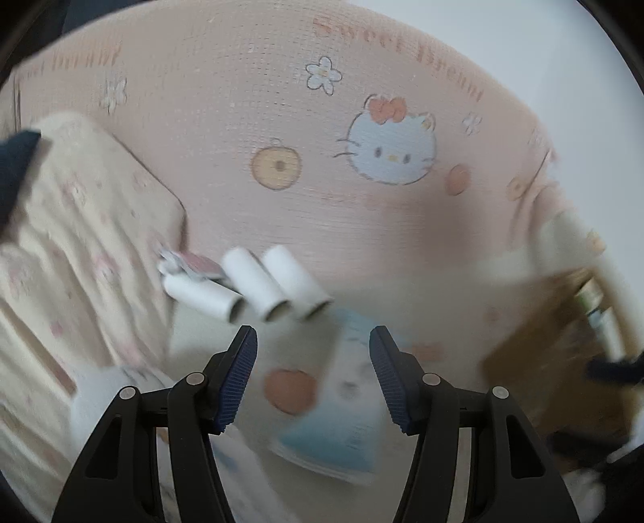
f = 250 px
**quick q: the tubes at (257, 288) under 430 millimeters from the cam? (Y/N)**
Y.

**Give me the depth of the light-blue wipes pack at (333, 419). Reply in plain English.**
222 millimeters.

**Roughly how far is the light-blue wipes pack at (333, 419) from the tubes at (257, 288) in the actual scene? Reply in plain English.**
About 191 millimeters, straight-line.

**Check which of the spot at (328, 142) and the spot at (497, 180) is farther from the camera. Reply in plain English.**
Probably the spot at (497, 180).

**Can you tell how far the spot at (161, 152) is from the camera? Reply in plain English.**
It's 287 millimeters away.

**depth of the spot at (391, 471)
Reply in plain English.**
Approximately 182 millimeters.

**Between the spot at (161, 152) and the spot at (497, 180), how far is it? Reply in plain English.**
I'd say 624 millimeters.

